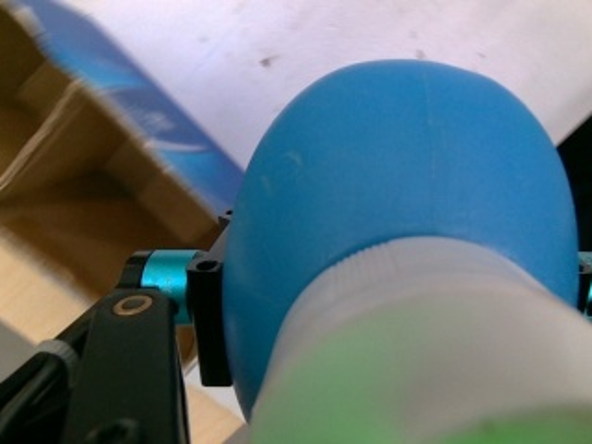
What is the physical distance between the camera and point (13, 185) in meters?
0.250

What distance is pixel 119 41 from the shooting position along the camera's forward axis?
371 mm

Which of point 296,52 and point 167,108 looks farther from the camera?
point 296,52

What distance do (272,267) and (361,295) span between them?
27mm

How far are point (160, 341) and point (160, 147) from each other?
18.2cm

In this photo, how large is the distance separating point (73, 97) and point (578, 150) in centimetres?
47.0

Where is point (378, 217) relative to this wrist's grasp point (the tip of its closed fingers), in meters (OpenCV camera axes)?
(-0.004, -0.008, -0.033)

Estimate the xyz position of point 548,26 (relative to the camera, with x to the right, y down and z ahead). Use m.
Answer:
(0.241, -0.187, 0.360)

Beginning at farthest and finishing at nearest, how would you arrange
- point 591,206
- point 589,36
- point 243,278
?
point 591,206, point 589,36, point 243,278

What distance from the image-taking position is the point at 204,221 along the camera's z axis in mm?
406

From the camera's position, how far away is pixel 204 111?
0.385m

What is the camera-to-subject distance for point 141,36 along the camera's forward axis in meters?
0.370

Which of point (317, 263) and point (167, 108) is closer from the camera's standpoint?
point (317, 263)

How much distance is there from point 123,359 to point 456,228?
0.066m

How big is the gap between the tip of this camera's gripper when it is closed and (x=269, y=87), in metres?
0.301

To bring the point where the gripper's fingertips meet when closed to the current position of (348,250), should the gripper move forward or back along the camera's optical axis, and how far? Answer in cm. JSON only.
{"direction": "back", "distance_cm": 3.4}

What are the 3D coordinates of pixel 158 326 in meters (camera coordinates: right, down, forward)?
(-0.027, 0.021, 0.082)

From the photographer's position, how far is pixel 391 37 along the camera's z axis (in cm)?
36.6

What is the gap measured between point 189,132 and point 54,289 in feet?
0.816

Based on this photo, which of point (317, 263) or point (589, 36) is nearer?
point (317, 263)

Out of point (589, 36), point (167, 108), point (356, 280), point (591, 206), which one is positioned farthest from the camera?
point (591, 206)

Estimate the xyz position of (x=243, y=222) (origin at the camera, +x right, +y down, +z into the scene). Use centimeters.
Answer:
(-1.2, 0.0, 9.6)

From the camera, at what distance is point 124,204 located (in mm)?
375

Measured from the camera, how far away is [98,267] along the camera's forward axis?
28.5cm

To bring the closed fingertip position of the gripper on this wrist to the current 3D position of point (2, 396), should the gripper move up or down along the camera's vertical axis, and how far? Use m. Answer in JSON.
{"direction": "down", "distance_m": 0.024}

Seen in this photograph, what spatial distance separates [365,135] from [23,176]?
0.790 feet

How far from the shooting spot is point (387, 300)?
6.0 cm
